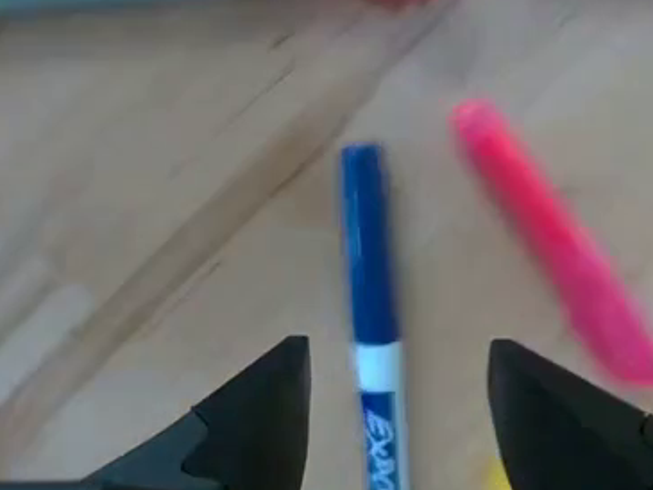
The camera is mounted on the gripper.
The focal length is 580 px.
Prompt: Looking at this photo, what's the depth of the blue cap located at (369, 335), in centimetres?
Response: about 13.7 centimetres

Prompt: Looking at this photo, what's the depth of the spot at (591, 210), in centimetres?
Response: about 14.8 centimetres

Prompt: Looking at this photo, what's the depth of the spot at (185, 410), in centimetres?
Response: about 14.4 centimetres

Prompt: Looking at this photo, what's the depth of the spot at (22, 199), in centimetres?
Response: about 13.5 centimetres

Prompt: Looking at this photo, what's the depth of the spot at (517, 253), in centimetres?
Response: about 14.7 centimetres

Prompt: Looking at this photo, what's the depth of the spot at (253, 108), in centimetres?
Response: about 13.7 centimetres

